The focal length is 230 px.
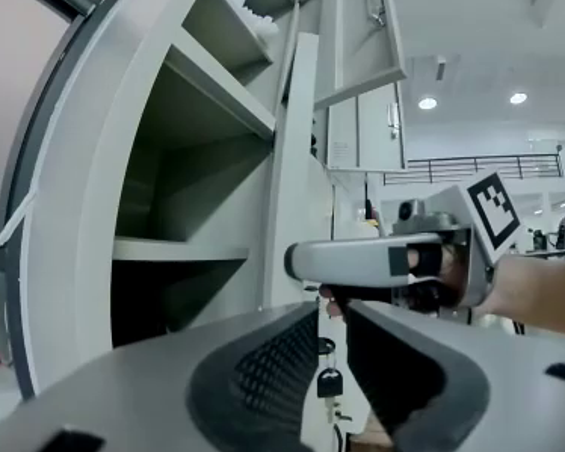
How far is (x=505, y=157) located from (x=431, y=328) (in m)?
7.33

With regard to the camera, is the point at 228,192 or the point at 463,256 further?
the point at 228,192

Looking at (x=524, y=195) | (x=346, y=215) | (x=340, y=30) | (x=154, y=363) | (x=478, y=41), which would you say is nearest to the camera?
(x=154, y=363)

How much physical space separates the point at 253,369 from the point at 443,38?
7.073ft

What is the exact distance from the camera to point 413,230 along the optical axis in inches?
7.03

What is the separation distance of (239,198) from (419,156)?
252.23 inches

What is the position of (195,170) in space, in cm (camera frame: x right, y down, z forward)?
(-21.0, -12.8, 53.6)

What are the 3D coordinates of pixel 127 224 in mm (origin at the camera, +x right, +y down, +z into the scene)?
(-412, 5, 580)

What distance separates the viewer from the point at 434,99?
4.12 metres

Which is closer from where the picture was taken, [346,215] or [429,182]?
[346,215]

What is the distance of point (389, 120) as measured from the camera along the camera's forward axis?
25.70 inches

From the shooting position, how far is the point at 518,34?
0.76m

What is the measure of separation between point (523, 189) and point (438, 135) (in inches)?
113.81

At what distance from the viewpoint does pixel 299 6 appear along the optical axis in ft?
1.48

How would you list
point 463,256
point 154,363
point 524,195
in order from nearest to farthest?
point 154,363, point 463,256, point 524,195

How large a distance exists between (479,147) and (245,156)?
6.84 metres

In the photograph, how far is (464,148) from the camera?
4634mm

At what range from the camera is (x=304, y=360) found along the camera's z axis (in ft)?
0.34

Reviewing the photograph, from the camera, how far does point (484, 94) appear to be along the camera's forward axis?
338.7cm

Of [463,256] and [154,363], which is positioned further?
[463,256]

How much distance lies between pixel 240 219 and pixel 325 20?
0.45 metres

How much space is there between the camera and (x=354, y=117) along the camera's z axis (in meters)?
0.67

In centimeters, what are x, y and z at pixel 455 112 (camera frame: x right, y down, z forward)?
(428.8, -282.2, 425.5)
